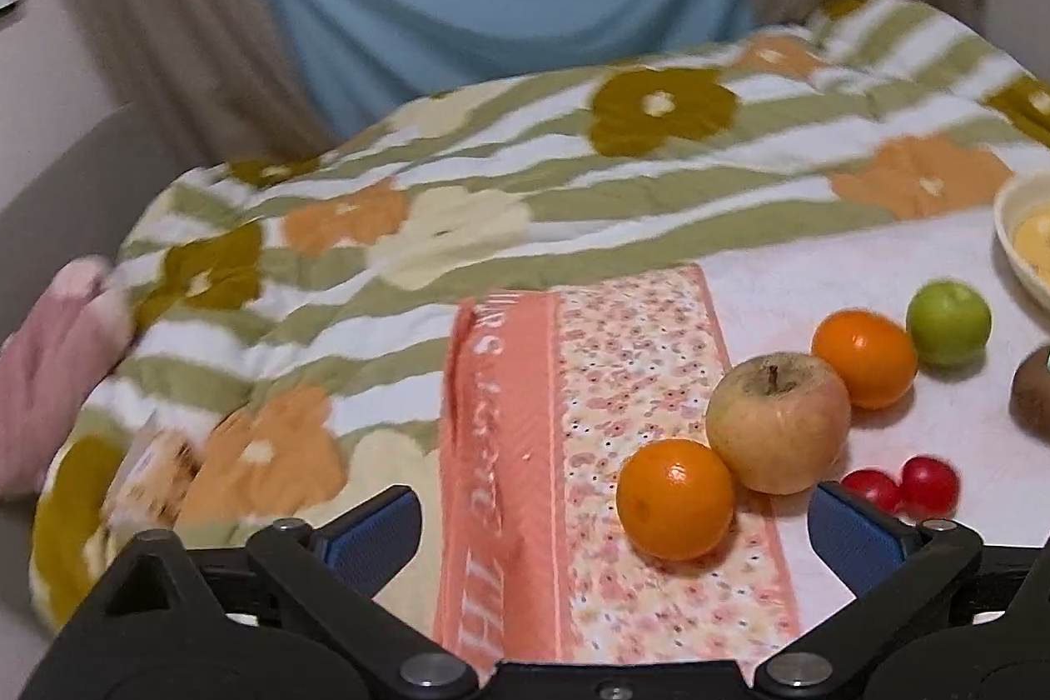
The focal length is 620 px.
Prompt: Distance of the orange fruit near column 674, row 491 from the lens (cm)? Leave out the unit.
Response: 27.7

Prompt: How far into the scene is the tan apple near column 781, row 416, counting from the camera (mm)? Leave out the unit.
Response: 276

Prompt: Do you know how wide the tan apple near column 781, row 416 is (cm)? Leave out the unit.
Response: 7.0

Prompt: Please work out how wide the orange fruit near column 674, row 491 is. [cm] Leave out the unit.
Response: 5.6

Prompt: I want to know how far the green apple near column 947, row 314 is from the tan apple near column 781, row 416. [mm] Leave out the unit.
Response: 129

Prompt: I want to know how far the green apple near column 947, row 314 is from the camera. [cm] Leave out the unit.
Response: 31.6

